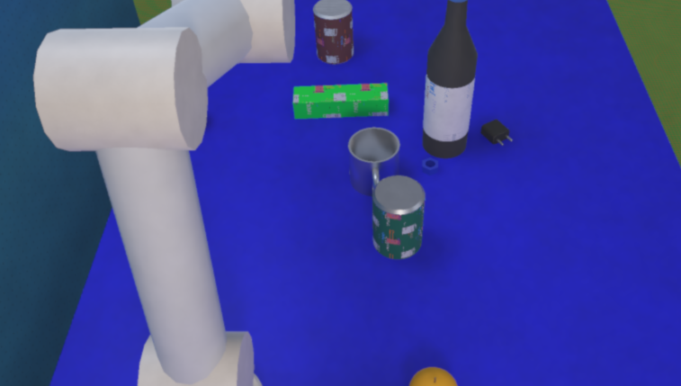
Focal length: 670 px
What's the camera depth reading for the box at (x=341, y=101)?
46.7 inches
What's the camera depth reading for the bottle at (x=450, y=79)?
39.6 inches
What's the camera depth reading for the can at (x=398, y=217)?
36.0 inches
What's the camera depth reading for the nut at (x=430, y=163)?
43.8 inches
What's the camera depth reading for pixel (x=356, y=147)?
42.8 inches
What's the camera depth reading for pixel (x=306, y=159)?
45.0 inches
Please compute the straight-line distance between the can at (x=398, y=217) and the nut at (x=430, y=163).
9.0 inches
More than 44 inches between the camera and pixel (x=172, y=264)? Reply YES or NO.
NO
